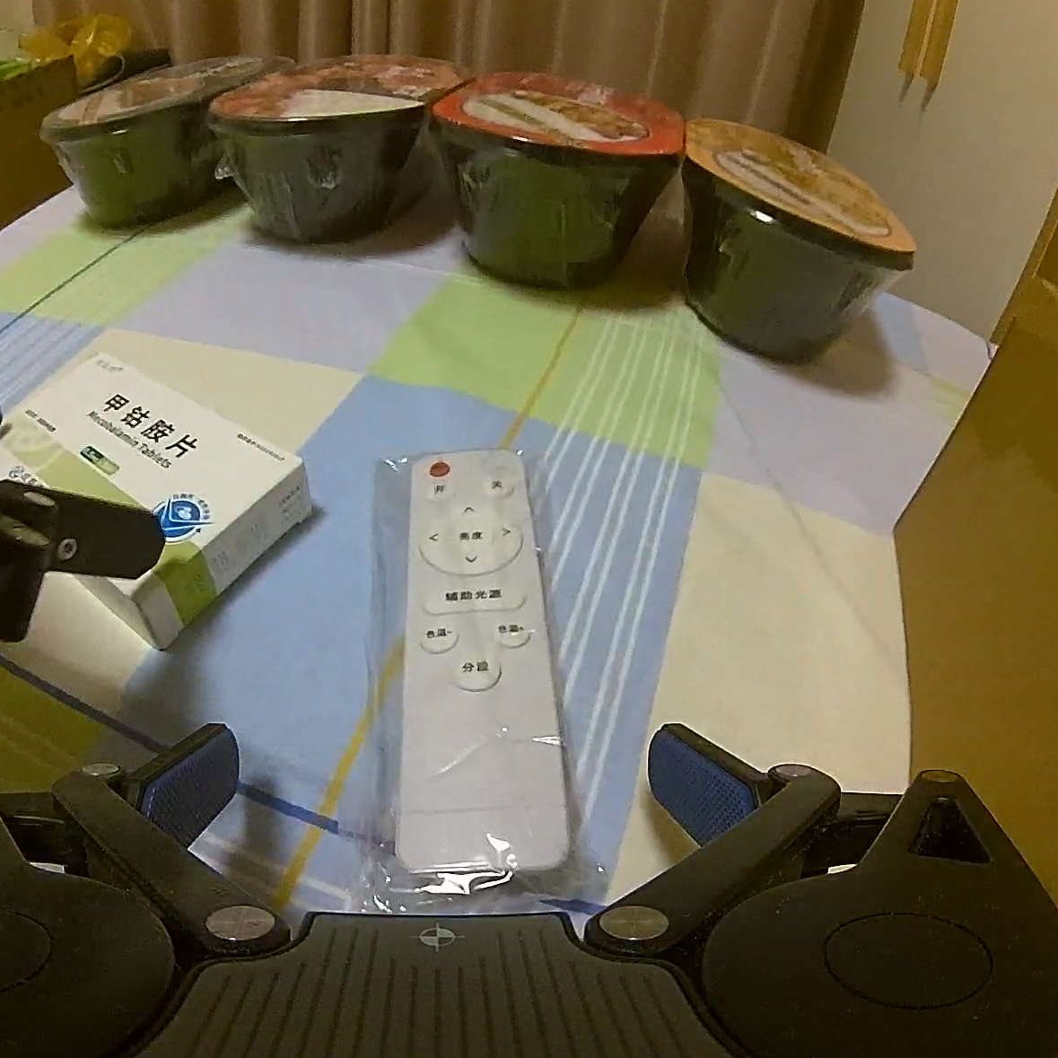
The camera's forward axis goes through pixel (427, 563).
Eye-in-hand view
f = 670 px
Give the remote's coordinates in the camera frame, in cm, with axes x right, y down, z forward.
1.0, 4.6, 15.4
